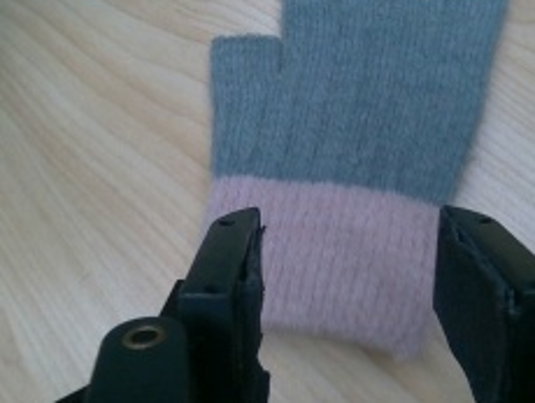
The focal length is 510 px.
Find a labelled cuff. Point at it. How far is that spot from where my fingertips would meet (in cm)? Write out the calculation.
Where the fingertips would meet: pixel (346, 241), depth ≈ 11.2 cm
Labelled cuff: pixel (350, 241), depth ≈ 17.3 cm
Forward = object depth - fingertip depth = 17.3 - 11.2 = 6.1 cm
Right of the fingertips ≈ 0.6 cm
Down from the fingertips ≈ 0.4 cm
Total distance = √(forward² + right² + down²) = √(6.1² + 0.6² + 0.4²) = 6.1 cm
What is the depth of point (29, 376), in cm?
17.9
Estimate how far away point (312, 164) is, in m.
0.180
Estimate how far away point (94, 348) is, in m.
0.180
